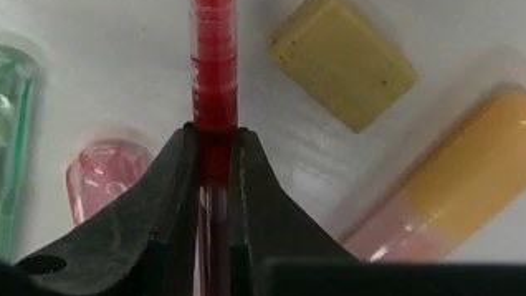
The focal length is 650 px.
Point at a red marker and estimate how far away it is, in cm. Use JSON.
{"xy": [214, 27], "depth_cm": 12.7}
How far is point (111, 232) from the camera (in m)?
0.086
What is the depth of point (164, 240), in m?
0.084
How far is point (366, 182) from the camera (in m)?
0.187
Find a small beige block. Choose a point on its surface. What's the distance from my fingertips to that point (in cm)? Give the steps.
Where the fingertips would meet: pixel (215, 146), depth ≈ 14.9 cm
Small beige block: pixel (328, 47), depth ≈ 15.4 cm
Forward = object depth - fingertip depth = 15.4 - 14.9 = 0.5 cm
Right of the fingertips ≈ 2.7 cm
Down from the fingertips ≈ -2.3 cm
Straight-line distance = √(forward² + right² + down²) = √(0.5² + 2.7² + (-2.3)²) = 3.6 cm
